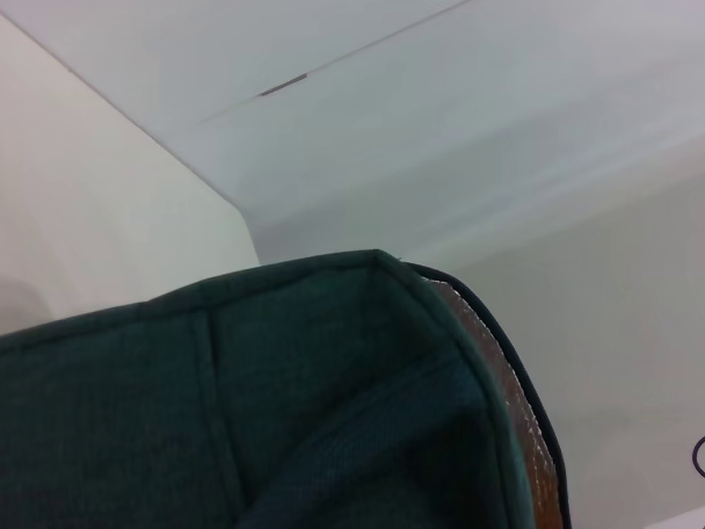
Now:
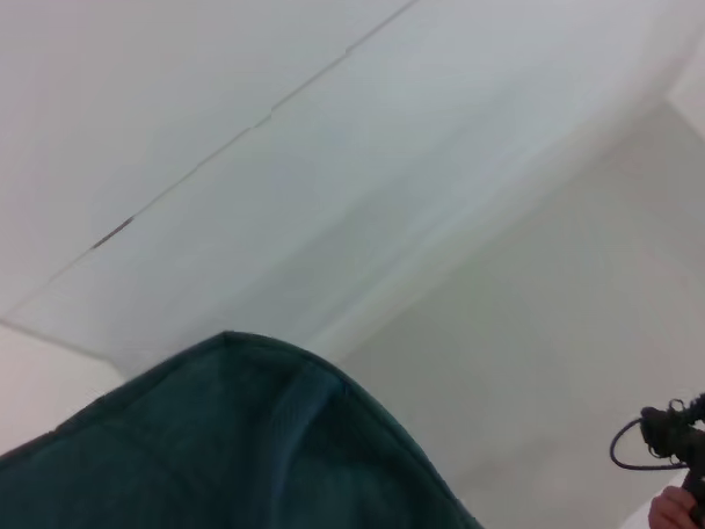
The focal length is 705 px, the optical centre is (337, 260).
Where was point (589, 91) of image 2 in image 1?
out of view
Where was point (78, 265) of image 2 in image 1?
[242, 108]
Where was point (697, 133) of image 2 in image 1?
out of view
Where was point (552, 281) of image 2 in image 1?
[688, 260]
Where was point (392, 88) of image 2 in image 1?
[610, 5]
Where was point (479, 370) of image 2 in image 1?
[579, 326]
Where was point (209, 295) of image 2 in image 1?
[347, 174]
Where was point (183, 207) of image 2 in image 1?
[356, 77]
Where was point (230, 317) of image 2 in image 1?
[358, 201]
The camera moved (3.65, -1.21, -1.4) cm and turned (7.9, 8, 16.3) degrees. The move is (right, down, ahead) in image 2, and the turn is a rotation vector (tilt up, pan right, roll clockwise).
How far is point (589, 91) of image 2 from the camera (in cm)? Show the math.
Match in image 1: out of view, so can't triangulate
Depth by eye ≈ 110.0 cm
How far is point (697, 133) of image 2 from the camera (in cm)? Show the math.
Match in image 1: out of view, so can't triangulate
Depth by eye ≈ 146.2 cm
